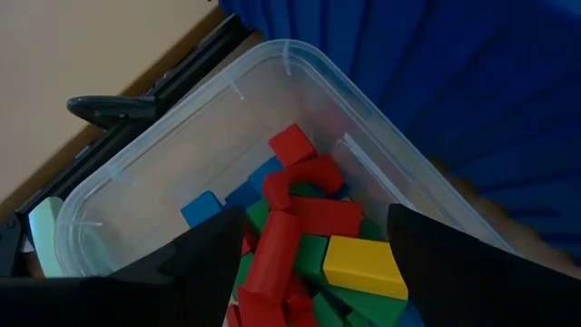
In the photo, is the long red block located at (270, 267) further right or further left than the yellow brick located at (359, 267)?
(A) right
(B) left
(B)
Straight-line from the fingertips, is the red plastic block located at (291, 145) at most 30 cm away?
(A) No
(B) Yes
(B)
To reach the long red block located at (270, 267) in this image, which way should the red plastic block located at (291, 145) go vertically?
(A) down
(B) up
(A)
